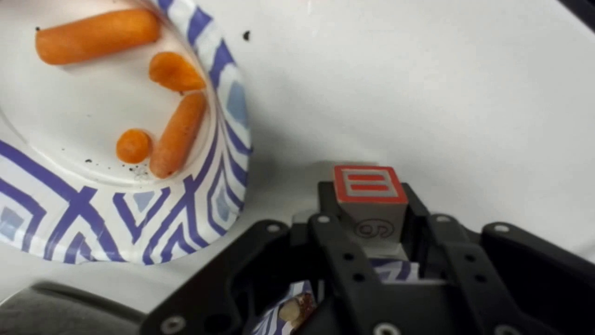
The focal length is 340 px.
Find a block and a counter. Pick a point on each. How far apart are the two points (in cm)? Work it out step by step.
Block: at (372, 204), depth ≈ 13.9 cm
Counter: at (418, 93), depth ≈ 15.4 cm
Gap in the image plane ≈ 5.4 cm
Depth gap = 15.4 − 13.9 = 1.5 cm
Straight-line distance = √(gap in the image plane² + depth gap²) = √(5.4² + 1.5²) = 5.6 cm
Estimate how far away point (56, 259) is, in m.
0.17
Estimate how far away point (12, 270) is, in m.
0.23
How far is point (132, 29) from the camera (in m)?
0.13
